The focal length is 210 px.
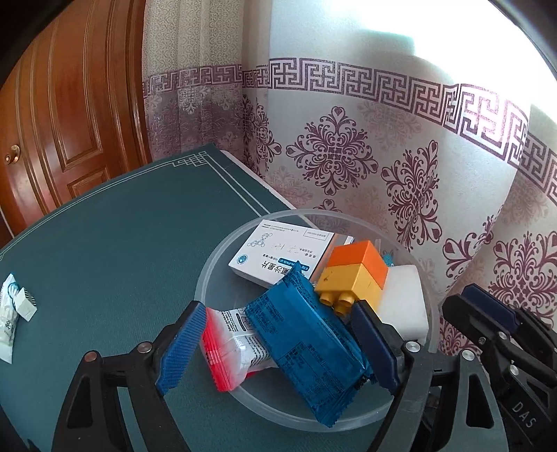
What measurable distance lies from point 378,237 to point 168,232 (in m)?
0.27

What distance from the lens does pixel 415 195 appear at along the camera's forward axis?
0.718 feet

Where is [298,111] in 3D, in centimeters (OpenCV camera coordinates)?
(2.5, -18.5, 25.7)

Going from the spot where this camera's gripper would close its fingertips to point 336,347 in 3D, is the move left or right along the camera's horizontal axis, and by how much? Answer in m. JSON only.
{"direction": "right", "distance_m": 0.032}

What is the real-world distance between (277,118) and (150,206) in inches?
9.49

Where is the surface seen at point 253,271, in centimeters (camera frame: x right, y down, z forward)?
(-2.3, 2.3, 18.5)

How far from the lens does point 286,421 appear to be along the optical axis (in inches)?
3.96

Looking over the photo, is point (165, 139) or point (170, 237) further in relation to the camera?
point (165, 139)

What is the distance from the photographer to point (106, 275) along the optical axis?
0.20 m

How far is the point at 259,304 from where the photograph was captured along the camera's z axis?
0.14 m

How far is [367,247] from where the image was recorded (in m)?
0.13

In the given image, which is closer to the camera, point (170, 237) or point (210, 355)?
point (210, 355)

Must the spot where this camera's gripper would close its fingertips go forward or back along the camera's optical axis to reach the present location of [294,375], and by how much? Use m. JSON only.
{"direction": "back", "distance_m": 0.018}

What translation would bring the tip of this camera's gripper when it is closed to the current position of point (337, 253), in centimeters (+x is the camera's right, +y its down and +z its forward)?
(3.9, -2.9, 1.3)

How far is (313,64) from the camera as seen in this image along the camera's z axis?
0.20 meters

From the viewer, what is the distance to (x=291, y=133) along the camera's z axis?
0.28m

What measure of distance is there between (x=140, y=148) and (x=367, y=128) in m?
0.79

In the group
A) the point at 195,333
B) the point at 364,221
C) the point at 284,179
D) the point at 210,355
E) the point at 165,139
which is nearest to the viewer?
the point at 195,333

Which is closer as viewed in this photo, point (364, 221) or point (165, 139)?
point (364, 221)

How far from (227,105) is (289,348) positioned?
1.630 feet

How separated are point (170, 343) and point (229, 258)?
0.14 m

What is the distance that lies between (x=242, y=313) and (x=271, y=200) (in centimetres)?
20.7

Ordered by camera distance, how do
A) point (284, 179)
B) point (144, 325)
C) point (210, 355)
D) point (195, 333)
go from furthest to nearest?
point (284, 179), point (144, 325), point (210, 355), point (195, 333)

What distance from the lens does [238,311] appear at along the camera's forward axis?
0.487 feet

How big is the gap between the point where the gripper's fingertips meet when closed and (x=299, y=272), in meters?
0.03

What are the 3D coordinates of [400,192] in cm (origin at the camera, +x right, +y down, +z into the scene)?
(15.9, -7.0, 24.7)

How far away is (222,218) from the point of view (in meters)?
0.28
